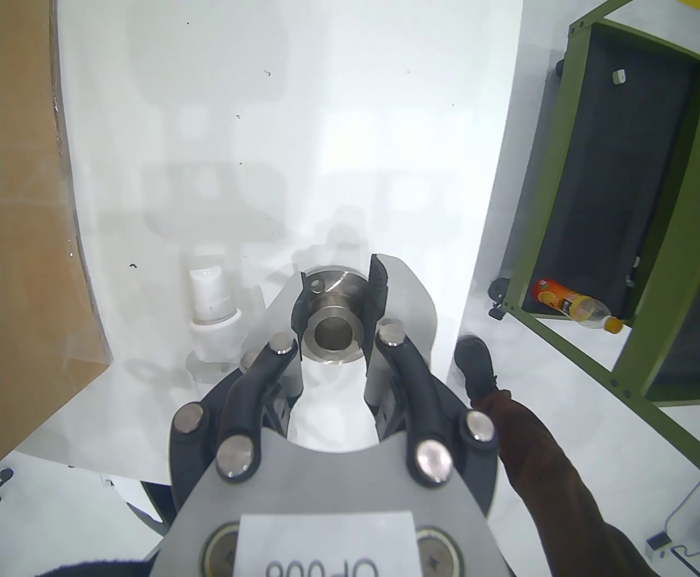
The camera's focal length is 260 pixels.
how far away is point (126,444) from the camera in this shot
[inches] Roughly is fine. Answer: ~8 in
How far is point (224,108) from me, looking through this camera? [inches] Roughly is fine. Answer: ~5 in
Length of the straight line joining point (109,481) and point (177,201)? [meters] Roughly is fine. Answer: ~1.62 m
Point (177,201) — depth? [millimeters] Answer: ~137 mm
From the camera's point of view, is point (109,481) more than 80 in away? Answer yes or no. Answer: no
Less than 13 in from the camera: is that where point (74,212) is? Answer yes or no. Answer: yes
